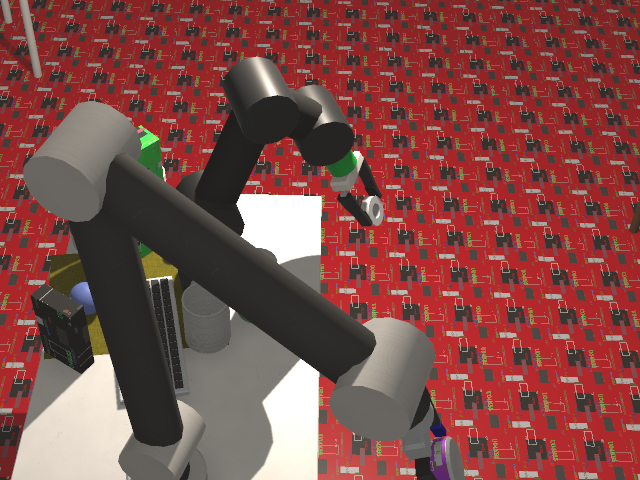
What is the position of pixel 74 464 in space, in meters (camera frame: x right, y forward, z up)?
(-0.440, 1.893, -0.402)

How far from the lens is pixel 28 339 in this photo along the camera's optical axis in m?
2.997

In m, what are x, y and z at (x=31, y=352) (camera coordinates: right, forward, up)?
(-0.809, 2.965, -0.315)

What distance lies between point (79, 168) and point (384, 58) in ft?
9.239

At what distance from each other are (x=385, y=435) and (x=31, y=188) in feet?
1.792

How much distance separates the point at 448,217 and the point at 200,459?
5.618 feet

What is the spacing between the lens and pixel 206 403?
199.4 cm

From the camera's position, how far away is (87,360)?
202.8cm

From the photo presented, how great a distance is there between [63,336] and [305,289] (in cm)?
79.7

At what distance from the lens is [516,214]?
11.200 feet

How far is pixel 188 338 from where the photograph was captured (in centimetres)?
206.9

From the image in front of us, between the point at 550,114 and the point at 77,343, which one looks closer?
the point at 77,343

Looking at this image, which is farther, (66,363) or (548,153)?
(548,153)

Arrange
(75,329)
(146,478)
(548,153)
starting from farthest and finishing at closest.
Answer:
(548,153) → (75,329) → (146,478)

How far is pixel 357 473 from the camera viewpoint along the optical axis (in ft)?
8.935

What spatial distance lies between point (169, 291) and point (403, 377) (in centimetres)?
96.2

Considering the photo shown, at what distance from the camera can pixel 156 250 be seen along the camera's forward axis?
134.0cm

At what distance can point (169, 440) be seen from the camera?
1725 mm

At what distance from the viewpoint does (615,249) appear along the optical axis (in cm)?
331.7

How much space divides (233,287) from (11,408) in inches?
67.73

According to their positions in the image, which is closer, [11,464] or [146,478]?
[146,478]

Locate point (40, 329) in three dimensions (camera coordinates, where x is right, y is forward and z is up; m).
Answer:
(-0.532, 2.014, -0.170)

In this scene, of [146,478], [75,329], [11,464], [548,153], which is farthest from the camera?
[548,153]
